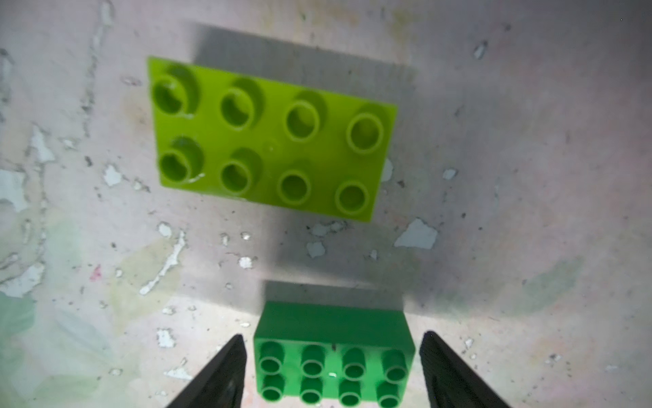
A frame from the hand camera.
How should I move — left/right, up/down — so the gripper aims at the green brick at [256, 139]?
20 mm left and 76 mm up
